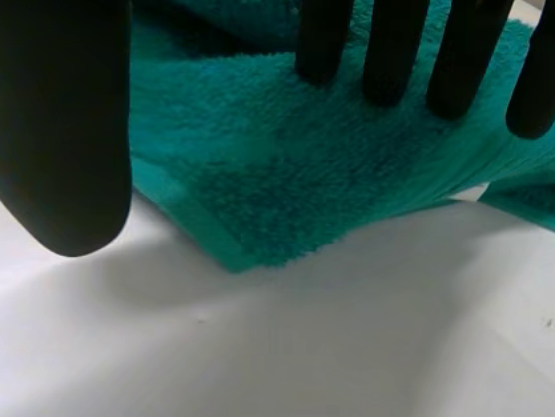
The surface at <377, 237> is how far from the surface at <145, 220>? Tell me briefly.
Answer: That's roughly 7.6 cm.
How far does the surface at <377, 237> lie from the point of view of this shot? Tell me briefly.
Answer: Maybe 17.7 cm.
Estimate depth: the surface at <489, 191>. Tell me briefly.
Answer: About 20.3 cm.
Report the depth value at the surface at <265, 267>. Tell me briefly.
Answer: 16.1 cm.
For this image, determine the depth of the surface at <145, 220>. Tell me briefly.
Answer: It's 16.6 cm away.
